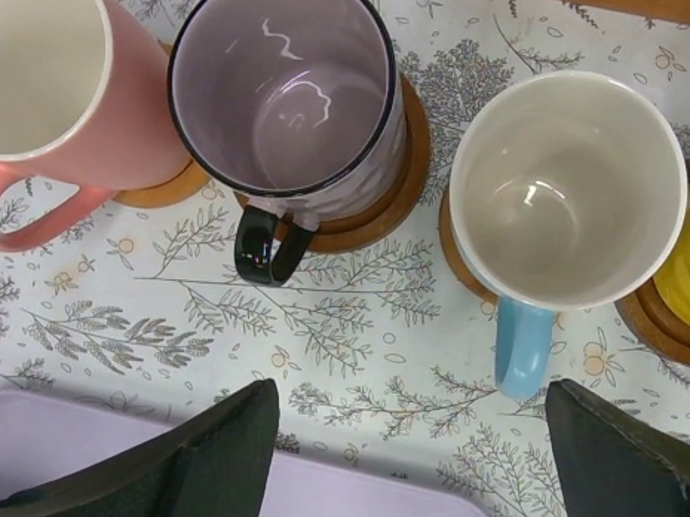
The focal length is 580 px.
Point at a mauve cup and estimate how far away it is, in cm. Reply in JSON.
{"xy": [285, 98], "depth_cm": 29.6}
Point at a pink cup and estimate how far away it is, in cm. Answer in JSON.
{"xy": [51, 76], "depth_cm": 25.4}
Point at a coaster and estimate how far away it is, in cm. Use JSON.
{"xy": [644, 314], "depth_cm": 29.6}
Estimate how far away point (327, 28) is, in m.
0.254
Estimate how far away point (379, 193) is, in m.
0.284
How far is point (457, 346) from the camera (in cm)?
31.2
